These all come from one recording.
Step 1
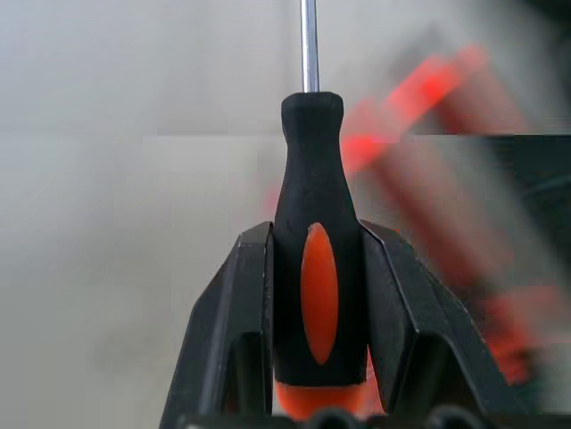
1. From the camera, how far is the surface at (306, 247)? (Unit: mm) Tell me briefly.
Maybe 78 mm.
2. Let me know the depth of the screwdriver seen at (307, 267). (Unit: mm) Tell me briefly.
Somewhere near 77 mm.
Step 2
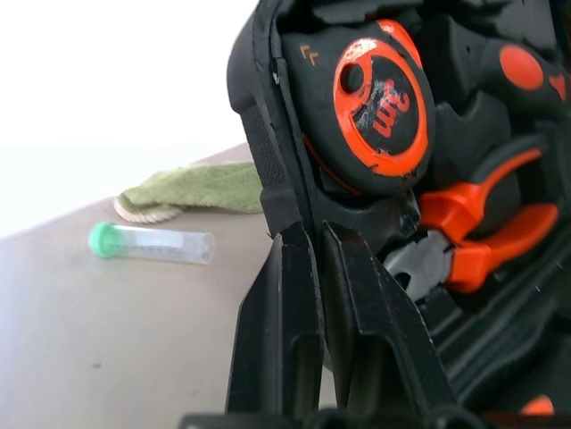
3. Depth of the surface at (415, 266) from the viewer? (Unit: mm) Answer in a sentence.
It's about 126 mm away.
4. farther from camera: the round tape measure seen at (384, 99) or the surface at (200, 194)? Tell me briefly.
Farther: the surface at (200, 194)
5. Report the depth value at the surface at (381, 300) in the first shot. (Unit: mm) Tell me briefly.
70 mm.
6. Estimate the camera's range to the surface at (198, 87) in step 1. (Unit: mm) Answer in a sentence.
It's about 123 mm away.
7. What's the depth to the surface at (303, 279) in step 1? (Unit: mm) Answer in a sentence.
The surface at (303, 279) in step 1 sits about 77 mm away.
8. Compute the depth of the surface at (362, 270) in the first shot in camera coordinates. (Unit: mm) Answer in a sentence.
It's 80 mm away.
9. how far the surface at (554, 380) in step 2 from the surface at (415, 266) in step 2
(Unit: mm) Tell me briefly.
Straight line: 69 mm.
